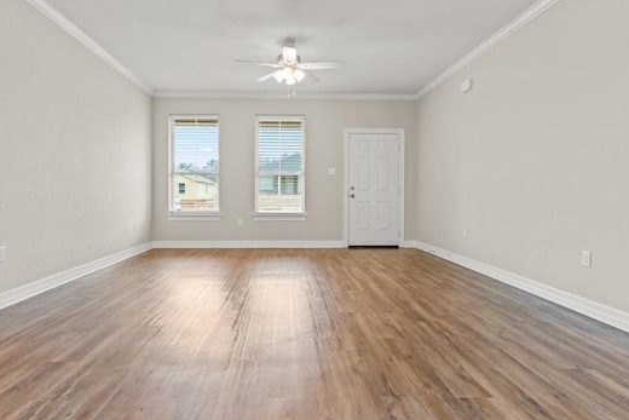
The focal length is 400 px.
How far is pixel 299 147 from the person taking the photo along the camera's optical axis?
7.29 meters

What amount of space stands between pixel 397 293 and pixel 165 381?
2.40 meters

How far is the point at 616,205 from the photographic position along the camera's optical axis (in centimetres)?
298

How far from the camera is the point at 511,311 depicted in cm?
325

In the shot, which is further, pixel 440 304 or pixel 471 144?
pixel 471 144

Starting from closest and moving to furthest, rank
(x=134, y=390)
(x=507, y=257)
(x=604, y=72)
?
(x=134, y=390) → (x=604, y=72) → (x=507, y=257)

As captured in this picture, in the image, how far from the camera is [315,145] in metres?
7.27

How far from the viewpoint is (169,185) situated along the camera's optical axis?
7.08 m

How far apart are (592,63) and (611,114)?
48 centimetres

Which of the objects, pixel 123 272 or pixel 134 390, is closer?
pixel 134 390

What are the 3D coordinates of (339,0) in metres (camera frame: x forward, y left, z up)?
(3.71, -0.23, 1.95)

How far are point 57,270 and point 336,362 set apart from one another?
10.8 ft

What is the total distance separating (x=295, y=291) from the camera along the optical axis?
3890mm

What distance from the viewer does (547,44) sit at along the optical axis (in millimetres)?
3729

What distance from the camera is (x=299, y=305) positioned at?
11.0 ft

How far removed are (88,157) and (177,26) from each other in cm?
186

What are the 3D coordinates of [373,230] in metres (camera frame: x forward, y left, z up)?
(7.41, -1.06, -0.37)

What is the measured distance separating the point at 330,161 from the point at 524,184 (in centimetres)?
373

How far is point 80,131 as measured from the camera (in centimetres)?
446

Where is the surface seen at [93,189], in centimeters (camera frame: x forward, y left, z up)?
(479, 269, 25)

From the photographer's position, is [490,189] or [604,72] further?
[490,189]

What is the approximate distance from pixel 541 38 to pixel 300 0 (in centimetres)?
227

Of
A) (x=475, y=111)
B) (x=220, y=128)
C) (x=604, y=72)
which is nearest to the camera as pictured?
(x=604, y=72)
